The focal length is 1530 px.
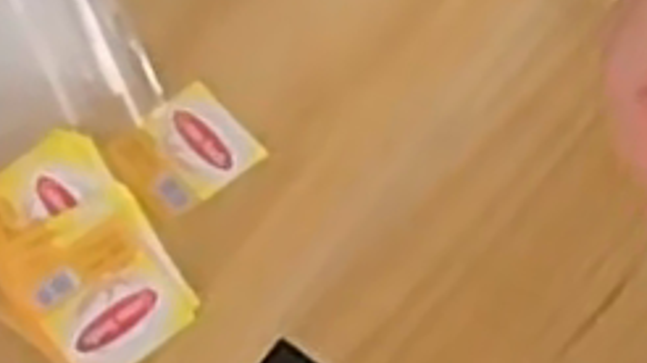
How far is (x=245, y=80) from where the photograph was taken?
1.761 ft

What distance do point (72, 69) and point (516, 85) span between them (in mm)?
155

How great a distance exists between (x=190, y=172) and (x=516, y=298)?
118 millimetres

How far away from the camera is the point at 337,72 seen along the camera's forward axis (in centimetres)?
54.0

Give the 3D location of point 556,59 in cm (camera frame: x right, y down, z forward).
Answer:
(8.3, -4.3, 53.8)

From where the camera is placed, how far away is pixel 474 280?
49.7cm

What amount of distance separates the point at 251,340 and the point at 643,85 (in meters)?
0.19

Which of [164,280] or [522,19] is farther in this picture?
[522,19]

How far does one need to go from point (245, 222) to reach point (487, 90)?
0.323 feet

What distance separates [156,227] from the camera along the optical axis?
504 millimetres

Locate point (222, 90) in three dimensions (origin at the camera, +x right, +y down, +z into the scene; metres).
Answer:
(-0.035, -0.032, 0.534)

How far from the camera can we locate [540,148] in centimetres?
51.6

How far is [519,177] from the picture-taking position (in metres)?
0.51

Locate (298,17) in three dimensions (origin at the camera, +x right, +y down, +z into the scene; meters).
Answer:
(-0.009, -0.059, 0.551)

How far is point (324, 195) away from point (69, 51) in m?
0.10

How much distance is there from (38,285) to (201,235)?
54mm

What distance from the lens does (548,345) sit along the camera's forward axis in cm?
48.6

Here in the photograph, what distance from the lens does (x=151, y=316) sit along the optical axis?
1.612 ft

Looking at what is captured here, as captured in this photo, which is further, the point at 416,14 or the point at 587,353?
the point at 416,14

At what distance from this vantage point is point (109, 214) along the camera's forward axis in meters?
0.50
